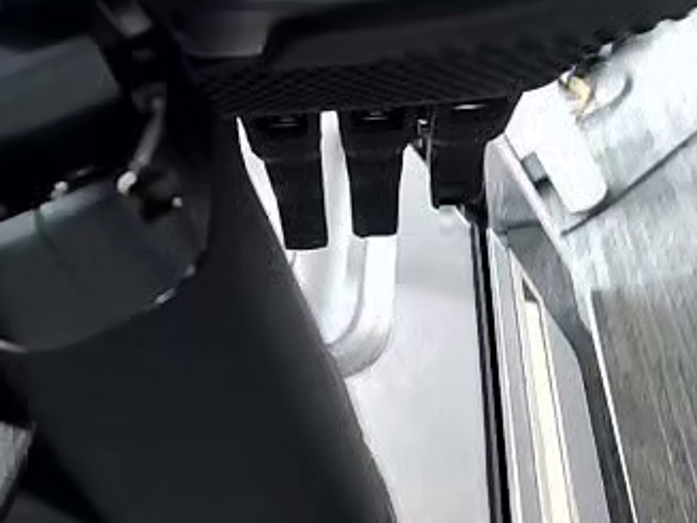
How much more depth does the surface at (x=301, y=509) have than the surface at (x=203, y=227)? Roughly is fine.
2 cm
How much more depth does the surface at (x=165, y=509) have than the surface at (x=79, y=191)? Roughly is fine.
2 cm
How far is the surface at (x=203, y=227) to the surface at (x=265, y=90)? Roughly is fine.
2 cm
